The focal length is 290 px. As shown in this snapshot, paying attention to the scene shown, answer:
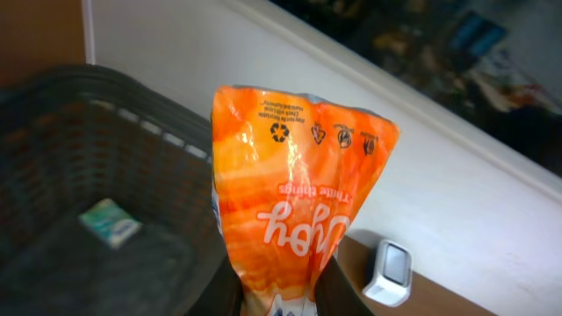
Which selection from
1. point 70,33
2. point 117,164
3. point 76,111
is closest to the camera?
point 76,111

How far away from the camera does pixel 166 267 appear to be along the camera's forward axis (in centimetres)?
48.0

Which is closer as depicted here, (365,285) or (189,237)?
(189,237)

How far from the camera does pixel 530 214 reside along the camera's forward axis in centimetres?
58.7

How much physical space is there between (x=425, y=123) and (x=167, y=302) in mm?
541

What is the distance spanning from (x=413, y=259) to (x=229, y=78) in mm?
653

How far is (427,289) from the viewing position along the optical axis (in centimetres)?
75.8

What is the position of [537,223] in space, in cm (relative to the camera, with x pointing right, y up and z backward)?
(54.1, -13.7, -59.7)

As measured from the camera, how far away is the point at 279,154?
72mm

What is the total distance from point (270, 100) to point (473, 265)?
85.9 centimetres

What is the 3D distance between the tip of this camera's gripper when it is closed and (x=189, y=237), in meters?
0.467

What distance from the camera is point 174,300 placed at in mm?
454

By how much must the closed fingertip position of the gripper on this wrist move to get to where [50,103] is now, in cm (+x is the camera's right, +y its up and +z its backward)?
(-26.8, 9.8, -23.3)

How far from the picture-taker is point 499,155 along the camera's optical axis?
1.768 feet

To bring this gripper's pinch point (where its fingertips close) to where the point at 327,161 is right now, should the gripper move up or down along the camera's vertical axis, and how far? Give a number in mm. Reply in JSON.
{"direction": "up", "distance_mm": 33}

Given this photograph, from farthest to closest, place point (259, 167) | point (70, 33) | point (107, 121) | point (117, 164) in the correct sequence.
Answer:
point (70, 33) → point (117, 164) → point (107, 121) → point (259, 167)

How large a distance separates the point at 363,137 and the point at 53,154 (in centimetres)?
43.6

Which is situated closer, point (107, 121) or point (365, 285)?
point (107, 121)

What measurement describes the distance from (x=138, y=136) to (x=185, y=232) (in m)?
0.198

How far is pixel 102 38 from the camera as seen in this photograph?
572mm

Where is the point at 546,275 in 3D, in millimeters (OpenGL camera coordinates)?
(635, -280, -678)

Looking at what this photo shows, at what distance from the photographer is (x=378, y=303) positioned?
2.165ft

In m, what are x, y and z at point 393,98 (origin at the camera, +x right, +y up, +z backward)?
(0.203, 0.109, -0.516)

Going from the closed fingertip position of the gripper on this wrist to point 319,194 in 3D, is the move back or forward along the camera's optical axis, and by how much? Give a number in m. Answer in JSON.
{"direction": "back", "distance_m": 0.021}

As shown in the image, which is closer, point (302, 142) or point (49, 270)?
point (302, 142)

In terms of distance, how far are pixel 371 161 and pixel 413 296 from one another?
794 mm

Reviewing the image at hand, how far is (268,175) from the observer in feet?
0.238
